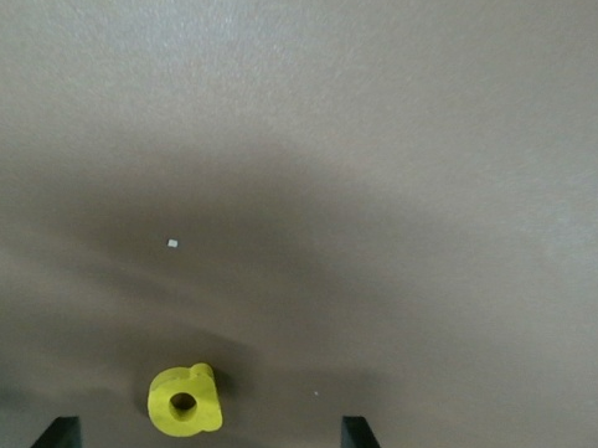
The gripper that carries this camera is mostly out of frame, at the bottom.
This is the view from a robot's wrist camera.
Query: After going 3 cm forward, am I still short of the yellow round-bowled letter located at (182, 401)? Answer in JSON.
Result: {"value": false}
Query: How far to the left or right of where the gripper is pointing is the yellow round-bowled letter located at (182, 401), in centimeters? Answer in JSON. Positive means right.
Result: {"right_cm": -1.1}
